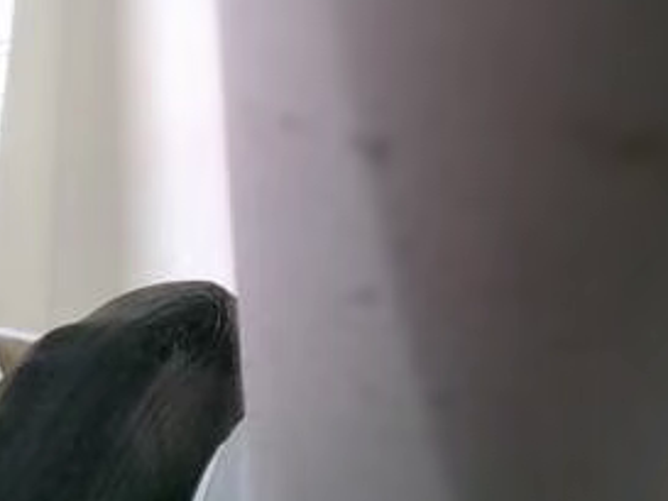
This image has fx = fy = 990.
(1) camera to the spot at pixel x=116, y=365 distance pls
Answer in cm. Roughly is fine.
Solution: The z-distance from the camera to the spot at pixel x=116, y=365 is 8 cm.
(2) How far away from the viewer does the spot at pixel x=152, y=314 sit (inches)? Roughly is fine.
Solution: Relative to the camera, the spot at pixel x=152, y=314 sits at a depth of 3 in.
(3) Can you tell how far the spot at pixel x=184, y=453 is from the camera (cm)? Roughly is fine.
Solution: The depth of the spot at pixel x=184, y=453 is 8 cm.
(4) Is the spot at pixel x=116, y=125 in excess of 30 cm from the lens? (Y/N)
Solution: N
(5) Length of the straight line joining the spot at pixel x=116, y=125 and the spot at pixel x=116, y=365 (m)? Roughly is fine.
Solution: The segment joining the spot at pixel x=116, y=125 and the spot at pixel x=116, y=365 has a length of 0.12 m.
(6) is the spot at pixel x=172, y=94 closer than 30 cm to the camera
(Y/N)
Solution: Y
